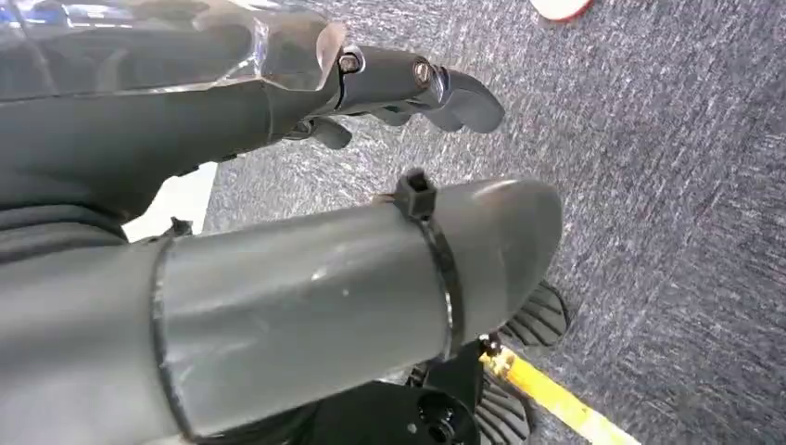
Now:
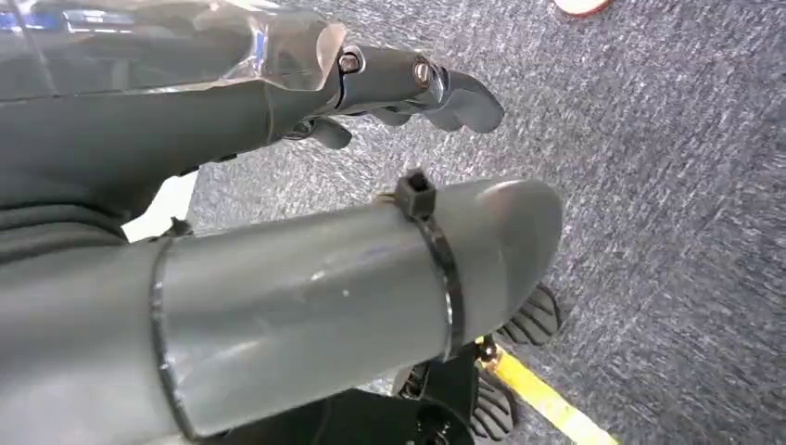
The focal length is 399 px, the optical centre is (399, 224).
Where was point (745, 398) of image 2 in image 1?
[765, 384]
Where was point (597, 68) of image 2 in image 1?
[583, 68]
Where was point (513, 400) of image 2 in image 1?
[529, 405]
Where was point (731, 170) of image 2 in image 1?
[724, 154]
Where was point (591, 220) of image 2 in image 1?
[591, 215]
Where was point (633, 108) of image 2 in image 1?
[622, 104]
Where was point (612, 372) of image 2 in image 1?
[626, 368]
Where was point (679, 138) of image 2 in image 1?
[669, 128]
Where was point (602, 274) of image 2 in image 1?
[607, 269]
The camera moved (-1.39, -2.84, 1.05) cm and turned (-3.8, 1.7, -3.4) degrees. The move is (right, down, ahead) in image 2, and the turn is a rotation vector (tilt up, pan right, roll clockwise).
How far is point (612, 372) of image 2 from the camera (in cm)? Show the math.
Same point in image 1: (626, 368)
Lens distortion: small
Without the rotation = (626, 368) rotated by (3.8, -1.7, 3.4) degrees = (598, 349)
Parallax in y = 349 - 372 = -23 px
Pixels from centre = 349 - 224 = 125 px
Depth = (focal length · move down - pixels from centre · move ahead) / parallax = (399 · (-2.84) - 125 · 1.05) / (-23) = (-1133.16 - 131.25) / (-23) = -1264.41 / (-23) = 55.0 cm
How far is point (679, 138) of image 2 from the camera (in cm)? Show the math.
Same point in image 1: (669, 128)
Lens distortion: small
Without the rotation = (669, 128) rotated by (3.8, -1.7, 3.4) degrees = (662, 118)
Parallax in y = 118 - 138 = -20 px
Pixels from centre = 118 - 224 = -106 px
Depth = (focal length · move down - pixels from centre · move ahead) / parallax = (399 · (-2.84) - (-106) · 1.05) / (-20) = (-1133.16 - (-111.3)) / (-20) = -1021.86 / (-20) = 51.1 cm
